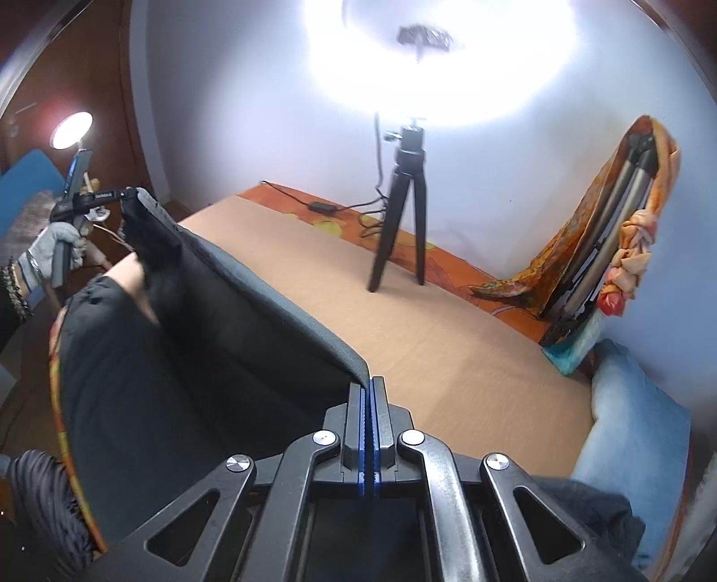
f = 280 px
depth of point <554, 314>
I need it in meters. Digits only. 0.313
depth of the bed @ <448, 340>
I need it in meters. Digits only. 0.301
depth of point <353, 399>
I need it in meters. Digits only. 0.102
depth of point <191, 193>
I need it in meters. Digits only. 0.907
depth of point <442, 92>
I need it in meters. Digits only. 0.261
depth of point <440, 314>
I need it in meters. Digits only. 0.327
